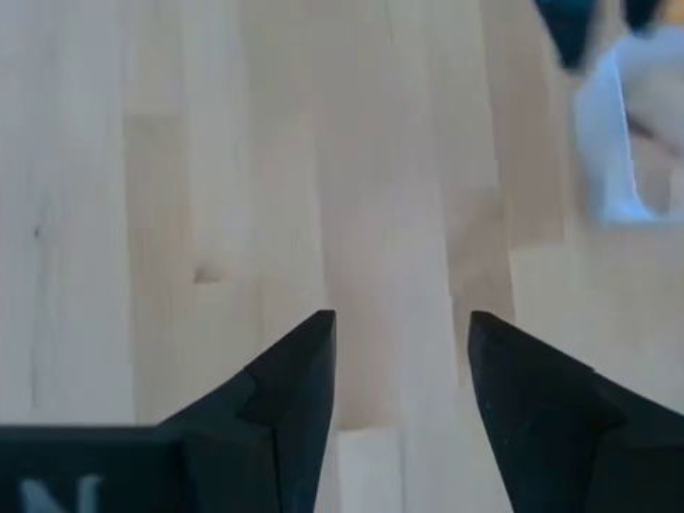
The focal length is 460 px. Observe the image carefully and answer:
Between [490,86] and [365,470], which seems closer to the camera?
[365,470]

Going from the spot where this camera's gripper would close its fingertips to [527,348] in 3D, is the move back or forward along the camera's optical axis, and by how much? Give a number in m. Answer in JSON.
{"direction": "back", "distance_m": 0.026}

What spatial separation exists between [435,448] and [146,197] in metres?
0.28

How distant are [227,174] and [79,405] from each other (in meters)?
0.20

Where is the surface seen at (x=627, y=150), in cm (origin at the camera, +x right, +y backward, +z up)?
(18.3, -29.0, 6.8)

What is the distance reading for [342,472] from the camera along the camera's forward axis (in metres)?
0.33

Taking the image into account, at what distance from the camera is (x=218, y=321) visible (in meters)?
0.34

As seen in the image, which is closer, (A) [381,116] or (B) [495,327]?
(B) [495,327]

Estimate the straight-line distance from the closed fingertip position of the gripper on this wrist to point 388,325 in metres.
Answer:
0.23

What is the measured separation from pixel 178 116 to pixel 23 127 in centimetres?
11.4

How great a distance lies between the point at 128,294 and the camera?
33.6 centimetres

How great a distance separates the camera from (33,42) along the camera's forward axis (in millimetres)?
351

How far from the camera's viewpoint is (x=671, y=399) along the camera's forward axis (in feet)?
1.13

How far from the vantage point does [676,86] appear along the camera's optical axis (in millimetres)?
332

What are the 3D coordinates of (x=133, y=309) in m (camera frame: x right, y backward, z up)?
(-0.150, -0.335, -0.038)

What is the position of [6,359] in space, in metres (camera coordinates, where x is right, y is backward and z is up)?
(-0.237, -0.329, -0.073)

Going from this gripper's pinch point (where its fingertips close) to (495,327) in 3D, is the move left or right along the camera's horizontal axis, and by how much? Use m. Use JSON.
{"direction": "right", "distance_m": 0.018}

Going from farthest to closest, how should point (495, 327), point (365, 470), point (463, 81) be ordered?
point (463, 81)
point (365, 470)
point (495, 327)

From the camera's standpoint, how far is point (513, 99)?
0.36 metres

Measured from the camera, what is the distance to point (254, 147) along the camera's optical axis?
34.9 cm

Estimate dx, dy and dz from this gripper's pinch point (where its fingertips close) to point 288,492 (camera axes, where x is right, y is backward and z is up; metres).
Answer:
(-0.020, 0.046, -0.014)

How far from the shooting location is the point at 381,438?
0.33 metres

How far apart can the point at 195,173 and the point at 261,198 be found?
0.171ft

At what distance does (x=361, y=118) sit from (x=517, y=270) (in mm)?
166

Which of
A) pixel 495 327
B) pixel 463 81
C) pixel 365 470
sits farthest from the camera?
pixel 463 81

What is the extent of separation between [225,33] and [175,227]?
154 mm

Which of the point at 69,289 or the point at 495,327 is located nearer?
the point at 495,327
